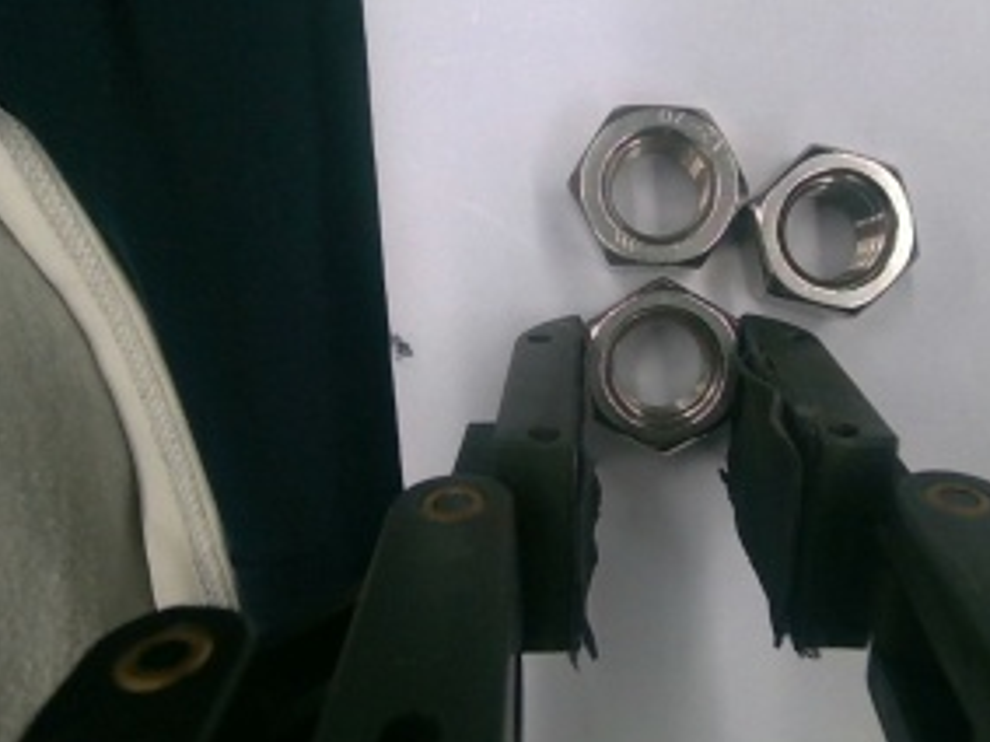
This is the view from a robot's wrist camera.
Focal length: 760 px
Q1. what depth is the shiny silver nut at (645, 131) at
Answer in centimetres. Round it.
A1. The depth is 10 centimetres.

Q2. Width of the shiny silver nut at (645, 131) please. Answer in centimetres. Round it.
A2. 2 centimetres wide.

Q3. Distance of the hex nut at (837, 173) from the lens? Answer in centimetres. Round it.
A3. Close to 10 centimetres.

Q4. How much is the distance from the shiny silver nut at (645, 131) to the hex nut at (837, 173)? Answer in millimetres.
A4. My estimate is 26 millimetres.

